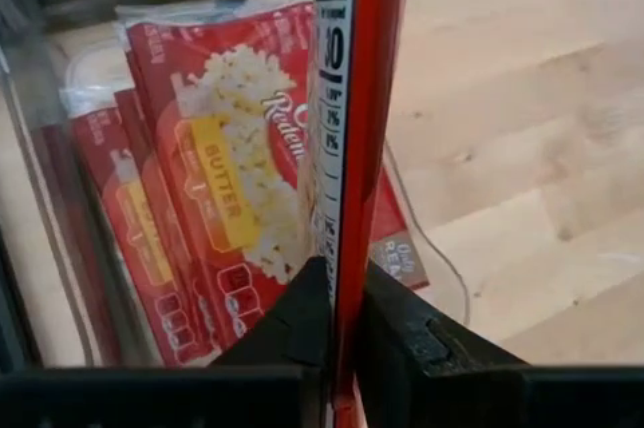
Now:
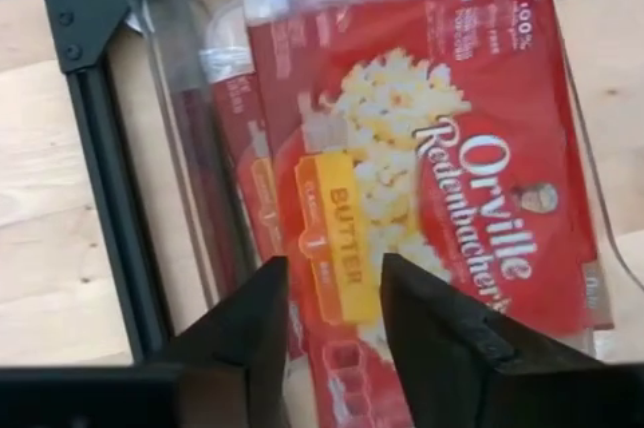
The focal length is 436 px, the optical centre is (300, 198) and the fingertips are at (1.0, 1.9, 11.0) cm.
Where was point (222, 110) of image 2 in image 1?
[84, 144]
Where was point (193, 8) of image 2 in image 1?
[50, 51]
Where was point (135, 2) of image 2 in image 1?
out of view
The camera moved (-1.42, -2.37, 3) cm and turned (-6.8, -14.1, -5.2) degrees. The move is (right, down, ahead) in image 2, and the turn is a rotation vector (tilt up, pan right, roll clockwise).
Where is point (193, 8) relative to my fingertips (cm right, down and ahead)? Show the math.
Same point in image 1: (50, 51)
Lens distortion: small
Corrected for the turn = (50, 51) rotated by (6.8, 14.1, 5.2) degrees = (184, -8)
Shift in y = -8 - 8 = -16 px
Pixels from centre = -8 - 198 = -206 px
Depth = (focal length * move down - pixels from centre * move ahead) / shift = (436 * (-2.37) - (-206) * 3) / (-16) = (-1033.32 - (-618)) / (-16) = -415.32 / (-16) = 26.0 cm
Right of the camera = (x - centre x) * depth / focal length = (193 - 300) * 26.0 / 436 = -6.4 cm
Down from the camera = (y - centre y) * depth / focal length = (8 - 198) * 26.0 / 436 = -11.3 cm
From the fingertips = (right, down, depth) - fingertips = (-6.4, -11.3, 26.0) - (1.0, 1.9, 11.0) = (-7.4, -13.2, 15.0) cm
Between the fingers? no
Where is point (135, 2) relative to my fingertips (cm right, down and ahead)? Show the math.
Same point in image 1: out of view, so can't triangulate
Depth by eye: about 24.9 cm
Right of the camera: about -9.5 cm
Down from the camera: about -11.4 cm
From the fingertips = (right, down, depth) - fingertips = (-9.5, -11.4, 24.9) - (1.0, 1.9, 11.0) = (-10.5, -13.3, 13.9) cm
Between the fingers? no
